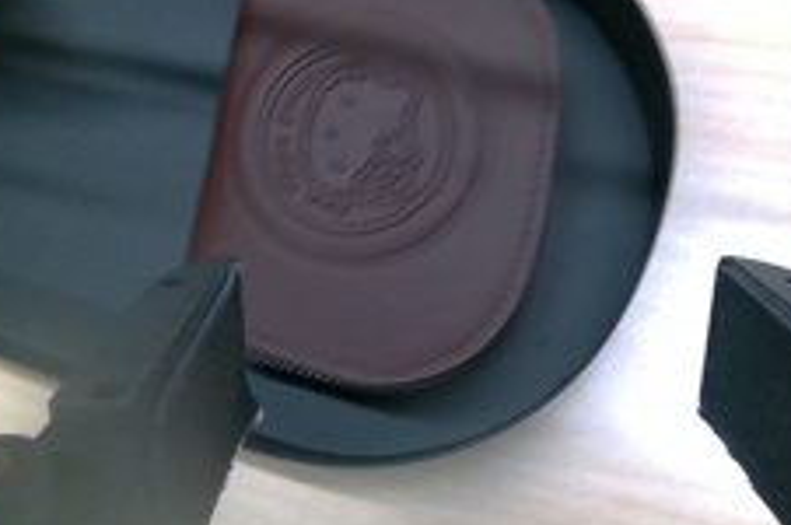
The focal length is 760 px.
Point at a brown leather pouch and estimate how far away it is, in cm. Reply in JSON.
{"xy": [386, 159], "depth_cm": 19.9}
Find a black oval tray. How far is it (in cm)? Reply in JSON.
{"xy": [614, 68], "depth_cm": 20.5}
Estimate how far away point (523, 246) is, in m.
0.191
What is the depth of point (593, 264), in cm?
19.5
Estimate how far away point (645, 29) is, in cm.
18.1
